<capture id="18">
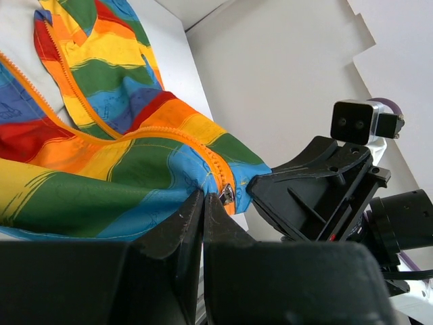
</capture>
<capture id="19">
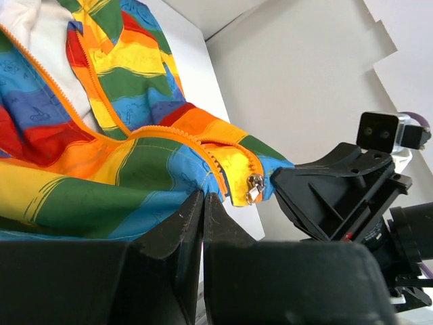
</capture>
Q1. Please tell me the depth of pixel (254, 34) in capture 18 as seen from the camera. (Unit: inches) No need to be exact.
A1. 31 inches.

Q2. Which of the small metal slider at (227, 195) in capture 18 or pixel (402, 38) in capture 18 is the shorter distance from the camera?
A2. The small metal slider at (227, 195) in capture 18.

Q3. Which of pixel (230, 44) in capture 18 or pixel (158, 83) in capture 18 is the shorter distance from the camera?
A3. Pixel (158, 83) in capture 18.

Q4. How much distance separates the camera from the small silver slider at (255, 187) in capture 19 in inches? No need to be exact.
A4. 7 inches.

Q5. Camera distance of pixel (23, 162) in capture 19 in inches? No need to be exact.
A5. 11 inches.

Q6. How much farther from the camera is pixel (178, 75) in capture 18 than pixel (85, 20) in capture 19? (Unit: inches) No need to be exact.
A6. 12 inches.

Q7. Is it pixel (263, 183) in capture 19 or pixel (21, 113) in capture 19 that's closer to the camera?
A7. Pixel (263, 183) in capture 19.

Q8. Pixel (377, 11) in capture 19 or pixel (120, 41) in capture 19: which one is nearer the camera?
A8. Pixel (120, 41) in capture 19.

